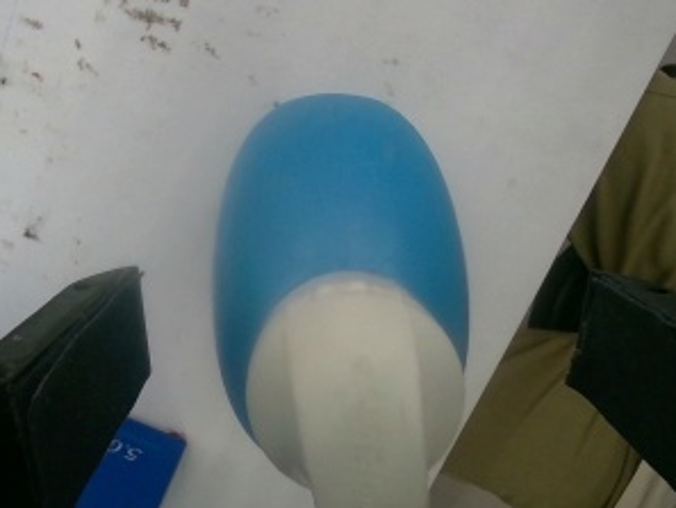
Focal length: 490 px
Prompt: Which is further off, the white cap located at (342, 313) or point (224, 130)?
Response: point (224, 130)

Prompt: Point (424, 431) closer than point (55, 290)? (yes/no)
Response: yes

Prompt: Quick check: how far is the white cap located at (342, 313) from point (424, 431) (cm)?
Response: 2.1cm

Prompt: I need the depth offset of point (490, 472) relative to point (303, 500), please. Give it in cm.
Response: 15.1cm

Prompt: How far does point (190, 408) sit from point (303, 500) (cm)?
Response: 8.5cm

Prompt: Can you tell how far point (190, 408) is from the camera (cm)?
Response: 26.8cm

